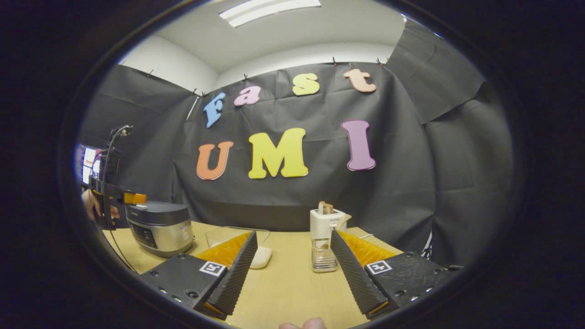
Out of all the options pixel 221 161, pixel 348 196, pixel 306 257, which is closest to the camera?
pixel 306 257

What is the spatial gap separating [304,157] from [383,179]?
446 mm

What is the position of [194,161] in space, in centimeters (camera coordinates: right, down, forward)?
(-75.6, -15.2, 101.2)

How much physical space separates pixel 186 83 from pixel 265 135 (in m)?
1.785

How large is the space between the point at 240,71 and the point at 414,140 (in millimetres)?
2144

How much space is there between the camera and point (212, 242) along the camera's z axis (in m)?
0.370

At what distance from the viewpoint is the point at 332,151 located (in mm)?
742

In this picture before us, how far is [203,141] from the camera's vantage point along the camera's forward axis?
3.395 feet

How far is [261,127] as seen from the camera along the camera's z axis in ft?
2.955

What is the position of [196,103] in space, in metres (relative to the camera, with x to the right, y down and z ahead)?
(-0.996, -0.903, 1.178)

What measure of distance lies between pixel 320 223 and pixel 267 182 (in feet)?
1.415

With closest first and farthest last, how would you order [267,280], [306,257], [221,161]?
[267,280] → [306,257] → [221,161]

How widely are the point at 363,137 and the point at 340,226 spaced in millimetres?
548

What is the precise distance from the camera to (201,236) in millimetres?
620

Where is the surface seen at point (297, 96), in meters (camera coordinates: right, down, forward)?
(0.053, -0.624, 0.877)

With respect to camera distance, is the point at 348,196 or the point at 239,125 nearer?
the point at 348,196

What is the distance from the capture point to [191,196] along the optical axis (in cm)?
95.8

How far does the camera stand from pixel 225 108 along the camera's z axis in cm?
103.9

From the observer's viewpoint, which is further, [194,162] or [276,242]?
[194,162]

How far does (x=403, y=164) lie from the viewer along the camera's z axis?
24.85 inches

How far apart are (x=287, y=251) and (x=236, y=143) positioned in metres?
0.806

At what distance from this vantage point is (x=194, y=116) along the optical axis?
1.133 m

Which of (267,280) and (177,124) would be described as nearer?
(267,280)
